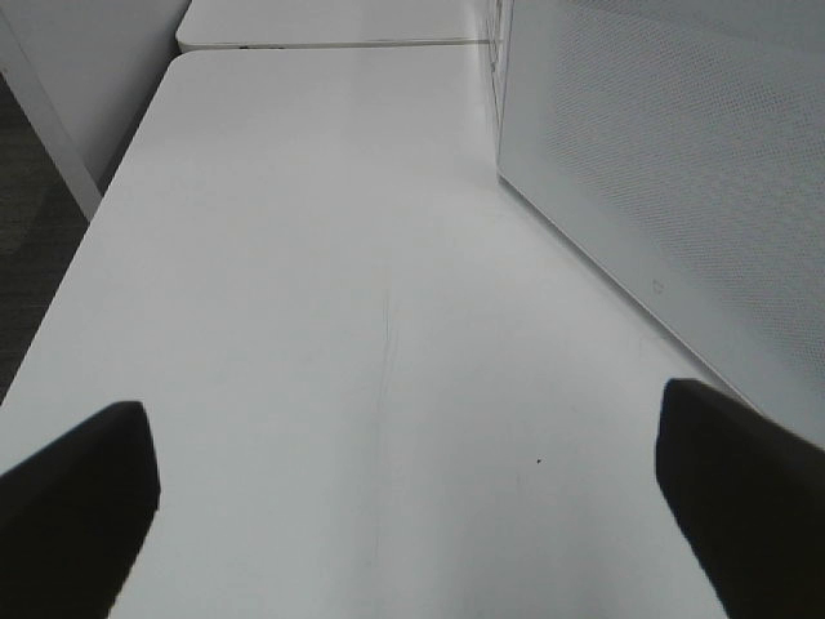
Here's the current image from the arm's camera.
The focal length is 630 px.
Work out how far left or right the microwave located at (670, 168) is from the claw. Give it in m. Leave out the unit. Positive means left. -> -0.153
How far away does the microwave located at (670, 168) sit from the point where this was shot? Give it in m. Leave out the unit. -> 0.367
